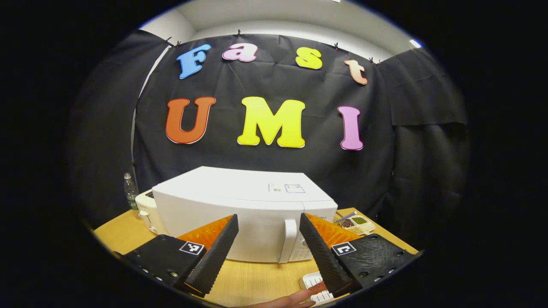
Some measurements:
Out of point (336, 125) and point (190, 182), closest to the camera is point (190, 182).
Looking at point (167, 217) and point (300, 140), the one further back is point (300, 140).
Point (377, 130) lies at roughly 69 cm from the camera.
